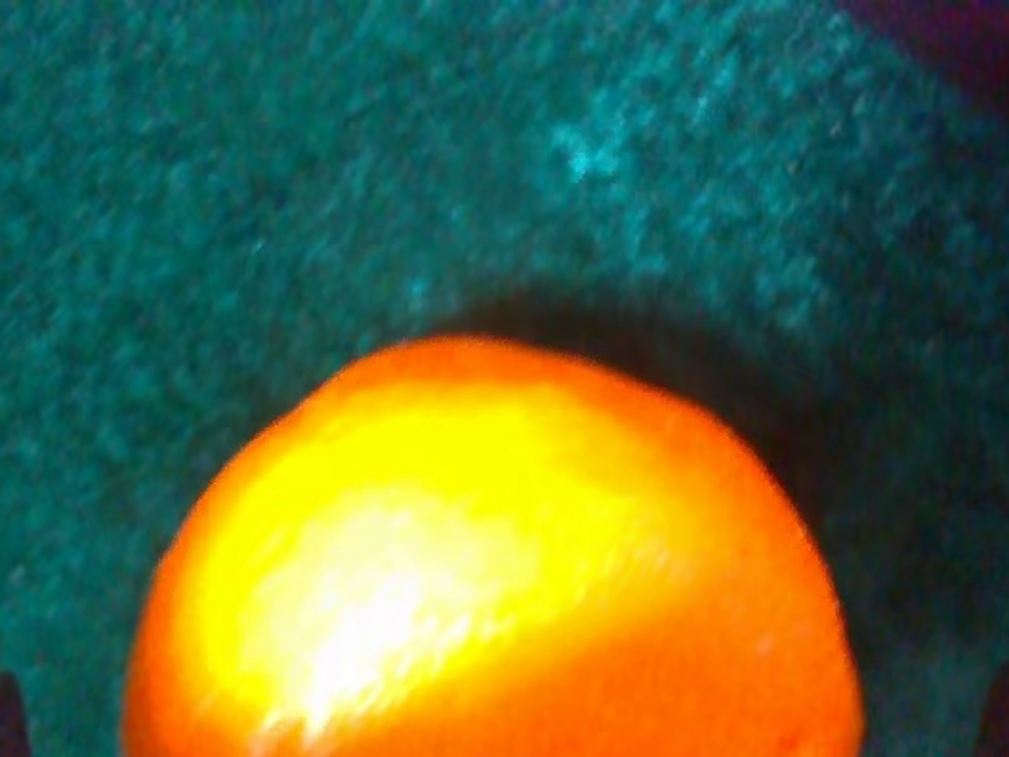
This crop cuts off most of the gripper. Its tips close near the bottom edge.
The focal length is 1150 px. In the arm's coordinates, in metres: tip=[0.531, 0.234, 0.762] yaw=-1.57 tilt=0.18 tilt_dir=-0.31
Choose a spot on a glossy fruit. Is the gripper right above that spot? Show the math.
Glossy fruit: pixel (491, 630)
Spot straight below the gripper: (494, 746)
Error right in the picture ≈ -0.002 m
Error up in the picture ≈ 0.020 m
Picture right, in the arm's axes = (cos(yaw), sin(yaw)) = (cos(-1.57), sin(-1.57)) = (0.001, -1.000)
Picture up, in the arm's axes = (-sin(yaw), cos(yaw)) = (1.000, 0.001)
Move = error right * picture right + error up * picture up = -0.002 * (0.001, -1.000) + 0.020 * (1.000, 0.001) = (0.020, 0.002) m
Goal = tip + move = (0.531, 0.234) + (0.020, 0.002) = (0.551, 0.236) m
Length of the move = sqrt(0.020^2 + 0.002^2) = 0.02010 m
Lined up (within 0.02 m)? 0.02010 >= 0.02, so no
